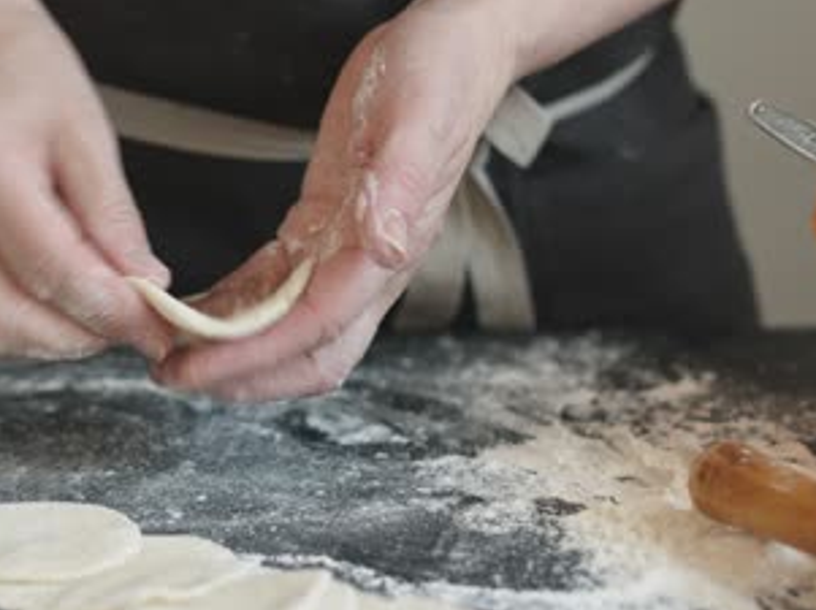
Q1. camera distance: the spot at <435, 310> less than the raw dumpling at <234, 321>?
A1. no

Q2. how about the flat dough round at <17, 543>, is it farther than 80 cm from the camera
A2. yes

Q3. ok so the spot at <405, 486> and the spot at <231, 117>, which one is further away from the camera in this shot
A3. the spot at <231, 117>

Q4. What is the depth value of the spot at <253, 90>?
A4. around 120.6 cm

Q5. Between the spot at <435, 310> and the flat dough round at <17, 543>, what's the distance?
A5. around 33.1 cm

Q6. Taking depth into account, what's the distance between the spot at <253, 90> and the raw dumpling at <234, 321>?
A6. around 21.4 cm

